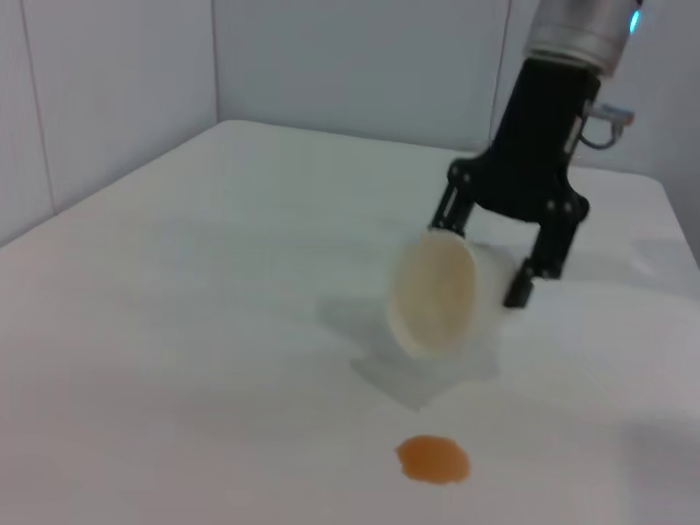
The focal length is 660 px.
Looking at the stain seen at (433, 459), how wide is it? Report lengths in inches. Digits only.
1.6
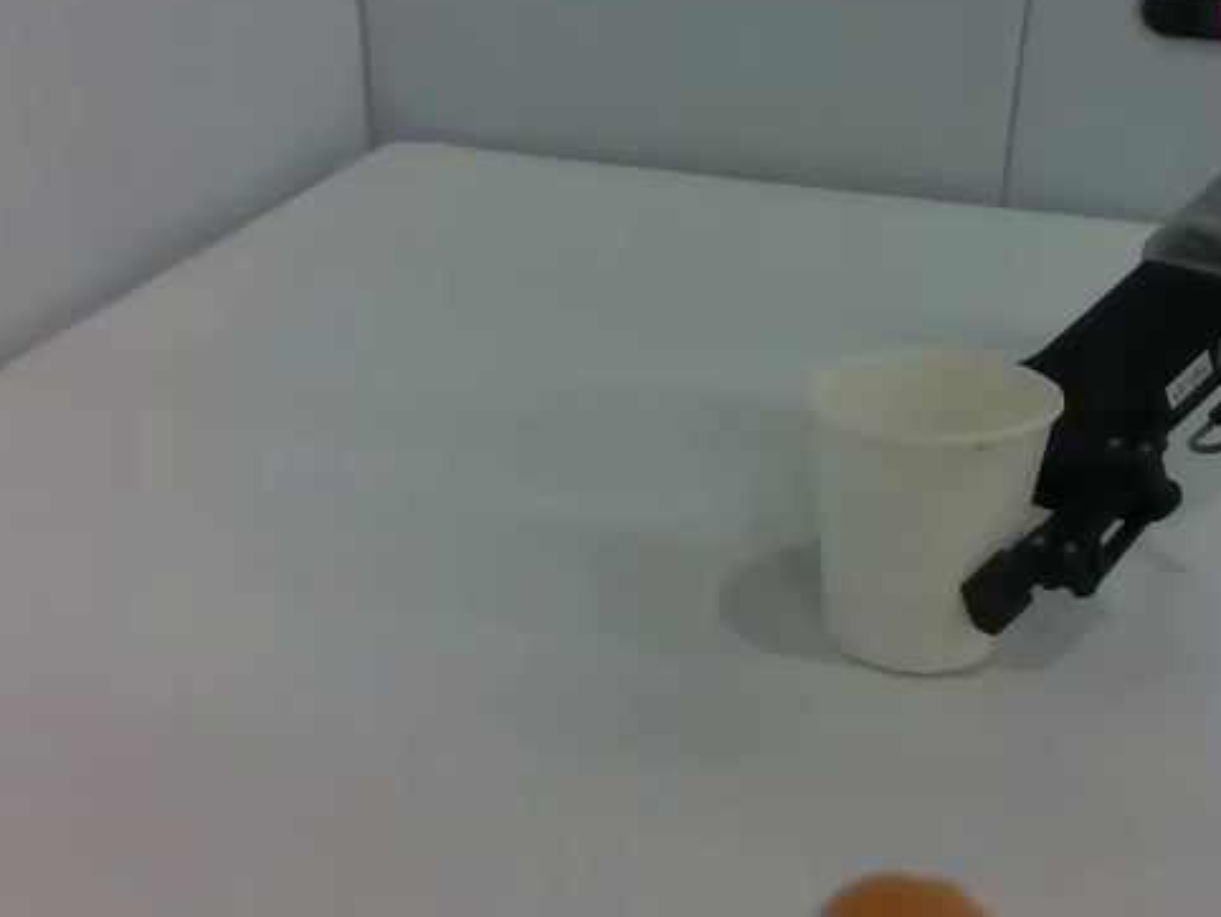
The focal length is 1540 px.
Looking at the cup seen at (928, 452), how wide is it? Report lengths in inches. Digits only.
2.3
